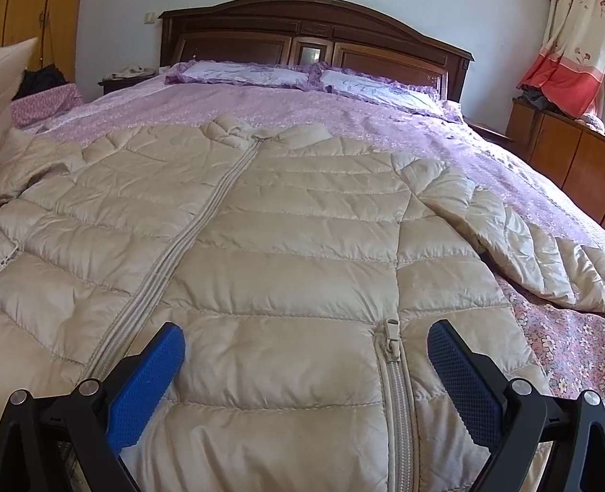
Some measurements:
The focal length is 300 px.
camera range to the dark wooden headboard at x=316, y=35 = 59 in
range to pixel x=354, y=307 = 6 in
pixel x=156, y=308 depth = 5 in
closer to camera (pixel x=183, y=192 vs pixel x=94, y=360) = pixel x=94, y=360
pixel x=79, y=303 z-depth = 4 in
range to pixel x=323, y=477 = 3 in
